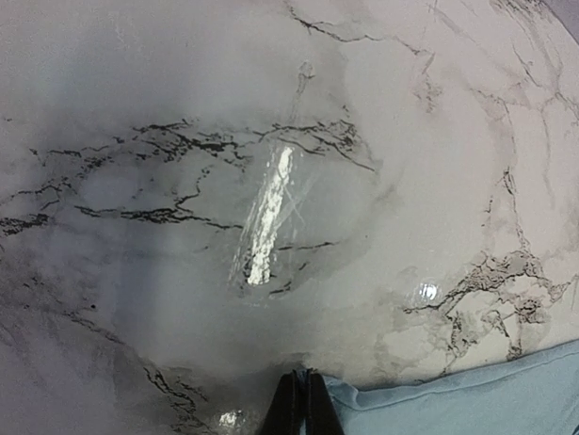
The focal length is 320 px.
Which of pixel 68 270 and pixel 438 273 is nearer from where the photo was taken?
pixel 68 270

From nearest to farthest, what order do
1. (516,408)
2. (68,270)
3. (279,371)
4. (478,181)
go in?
(68,270) < (279,371) < (478,181) < (516,408)

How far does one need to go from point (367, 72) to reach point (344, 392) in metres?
0.114

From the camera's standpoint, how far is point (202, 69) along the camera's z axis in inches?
3.25

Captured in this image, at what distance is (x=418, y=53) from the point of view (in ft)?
0.341

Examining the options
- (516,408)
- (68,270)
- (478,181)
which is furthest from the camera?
(516,408)

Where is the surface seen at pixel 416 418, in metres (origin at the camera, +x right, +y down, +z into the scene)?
(0.058, 0.093, 0.118)

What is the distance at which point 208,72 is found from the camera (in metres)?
0.083

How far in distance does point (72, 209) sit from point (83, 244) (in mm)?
10

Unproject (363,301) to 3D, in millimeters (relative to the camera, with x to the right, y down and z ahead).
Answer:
(25, 29, 103)

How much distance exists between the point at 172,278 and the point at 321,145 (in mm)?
59

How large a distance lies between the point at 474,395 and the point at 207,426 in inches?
5.31

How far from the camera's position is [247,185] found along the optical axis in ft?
0.292

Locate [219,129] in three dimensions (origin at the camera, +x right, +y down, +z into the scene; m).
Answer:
(-0.020, -0.025, 0.085)

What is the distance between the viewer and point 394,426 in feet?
0.376

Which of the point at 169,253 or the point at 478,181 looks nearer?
the point at 169,253

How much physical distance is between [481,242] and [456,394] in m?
0.076

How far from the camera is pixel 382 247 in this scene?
0.104m

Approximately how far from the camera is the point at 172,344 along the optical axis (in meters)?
0.085

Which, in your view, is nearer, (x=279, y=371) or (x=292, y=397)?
(x=292, y=397)

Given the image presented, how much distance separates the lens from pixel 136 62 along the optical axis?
0.076 meters

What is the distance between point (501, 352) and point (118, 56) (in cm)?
21.0

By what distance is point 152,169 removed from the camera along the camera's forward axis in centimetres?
8.1
